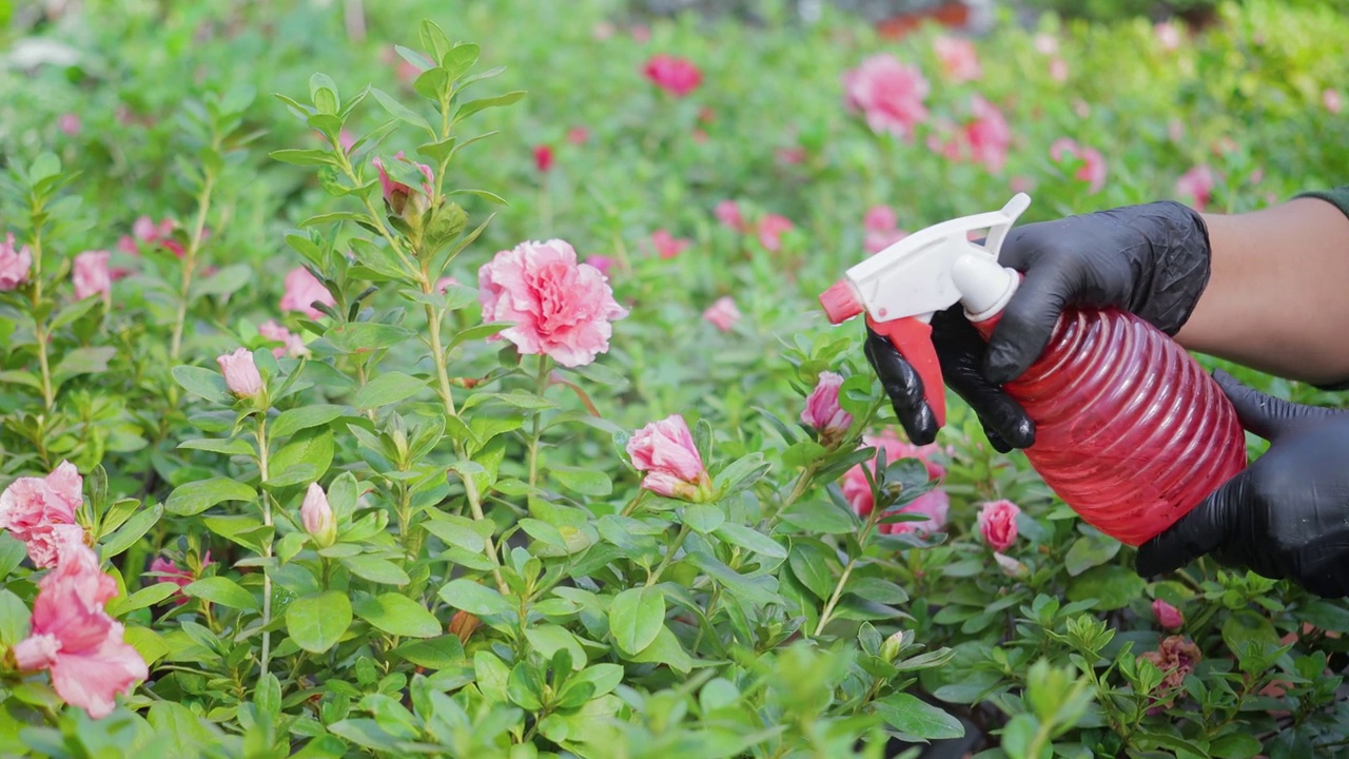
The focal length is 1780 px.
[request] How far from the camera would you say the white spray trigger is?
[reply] Maybe 78.2 cm.
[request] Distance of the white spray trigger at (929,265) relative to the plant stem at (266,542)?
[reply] Somewhere around 31.7 cm.
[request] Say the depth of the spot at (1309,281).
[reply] Close to 99.8 cm.
